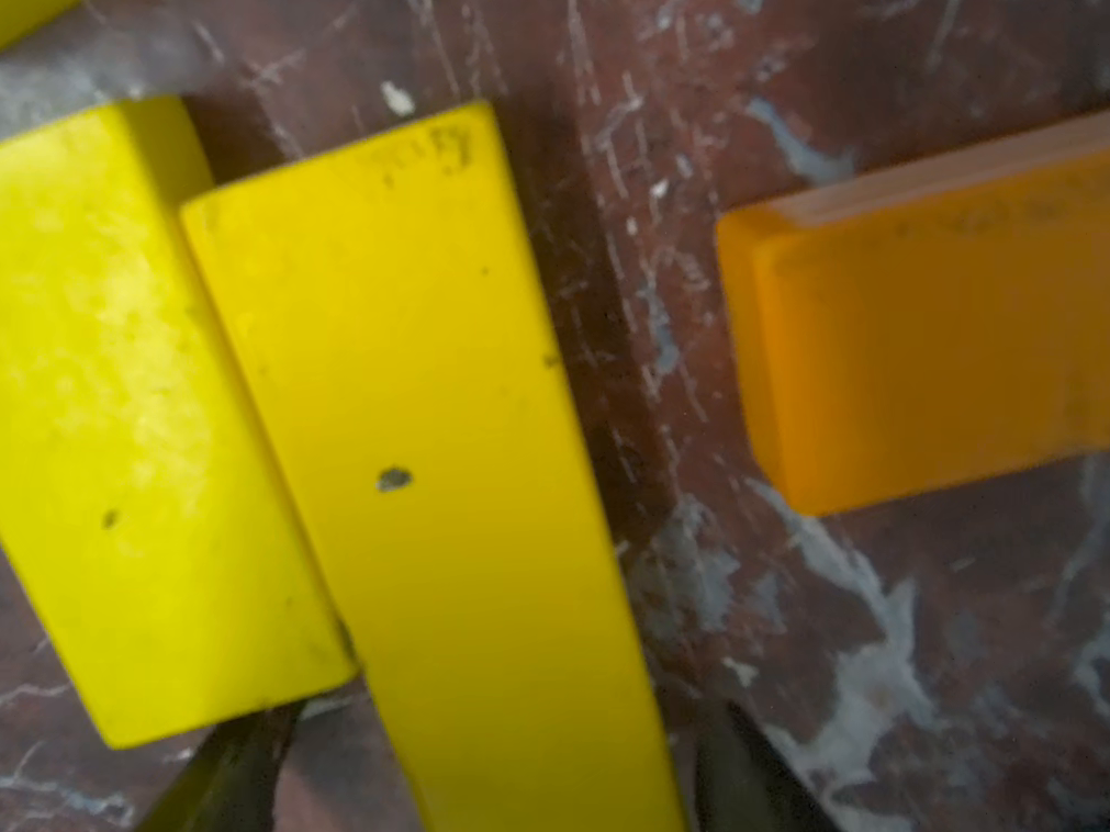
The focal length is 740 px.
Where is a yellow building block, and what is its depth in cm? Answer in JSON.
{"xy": [367, 255], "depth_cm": 6.8}
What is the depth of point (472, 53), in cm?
7.8
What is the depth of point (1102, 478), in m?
0.089
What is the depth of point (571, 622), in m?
0.078
